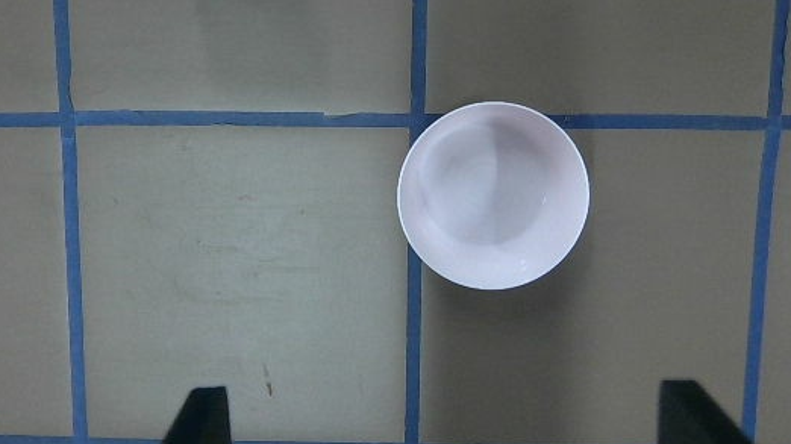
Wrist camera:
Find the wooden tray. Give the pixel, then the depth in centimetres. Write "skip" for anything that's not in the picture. skip
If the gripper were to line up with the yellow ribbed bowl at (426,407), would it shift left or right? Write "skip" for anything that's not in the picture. skip
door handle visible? No
